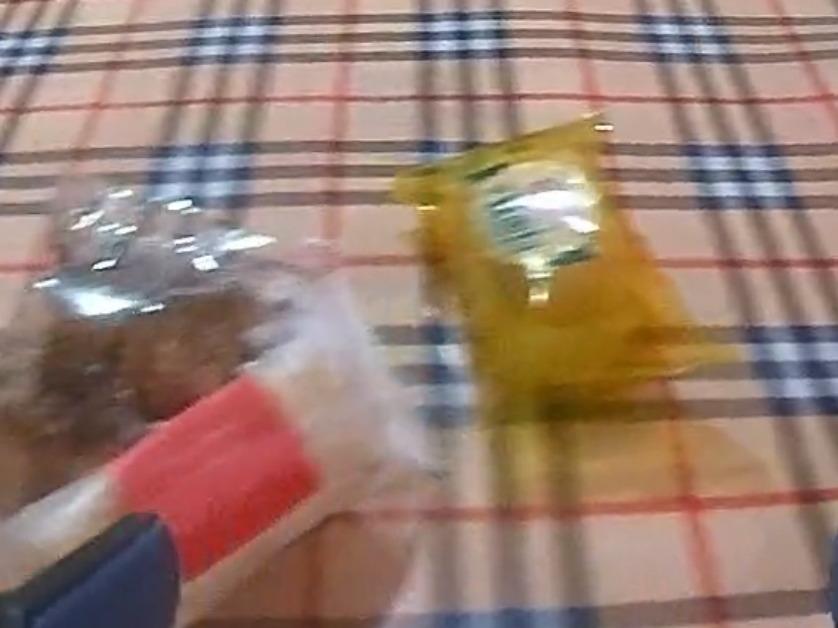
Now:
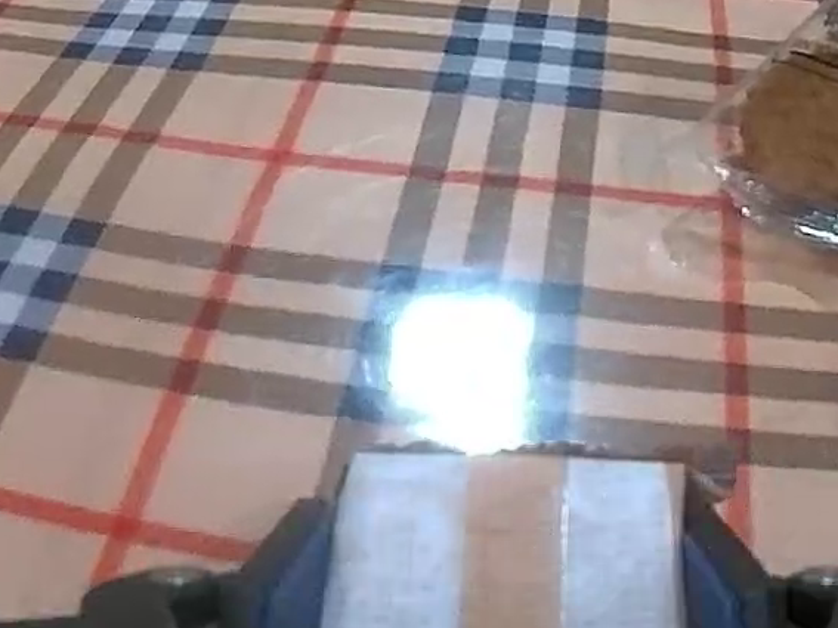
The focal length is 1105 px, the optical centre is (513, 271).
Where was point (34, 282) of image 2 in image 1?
out of view
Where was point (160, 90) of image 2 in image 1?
out of view
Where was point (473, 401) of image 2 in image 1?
out of view
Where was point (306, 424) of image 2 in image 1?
out of view
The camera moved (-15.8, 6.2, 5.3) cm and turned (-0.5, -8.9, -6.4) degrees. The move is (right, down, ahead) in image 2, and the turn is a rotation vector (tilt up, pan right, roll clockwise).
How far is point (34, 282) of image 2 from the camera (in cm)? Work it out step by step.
Same point in image 1: out of view, so can't triangulate
Depth ≈ 20.0 cm
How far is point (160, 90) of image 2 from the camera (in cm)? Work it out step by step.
Same point in image 1: out of view, so can't triangulate
Depth ≈ 25.1 cm
